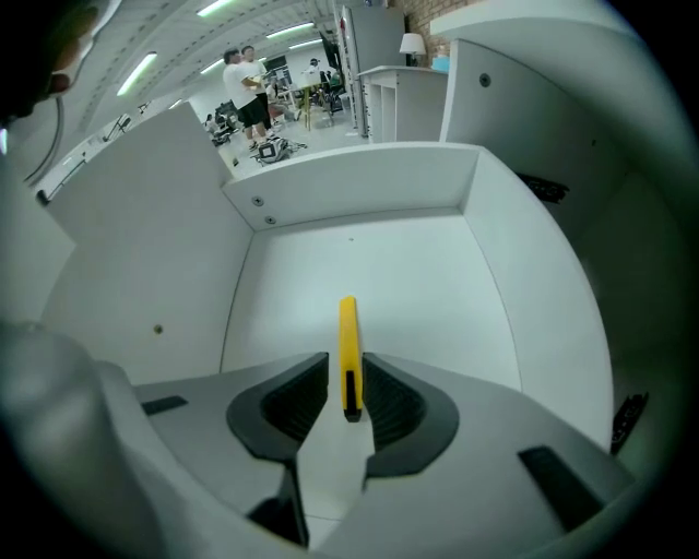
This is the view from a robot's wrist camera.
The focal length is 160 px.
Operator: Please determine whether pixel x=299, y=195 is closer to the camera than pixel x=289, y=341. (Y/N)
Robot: N.
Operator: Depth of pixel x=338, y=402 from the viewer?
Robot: Roughly 11.7 cm.
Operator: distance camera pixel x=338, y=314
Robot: Roughly 15.3 cm.
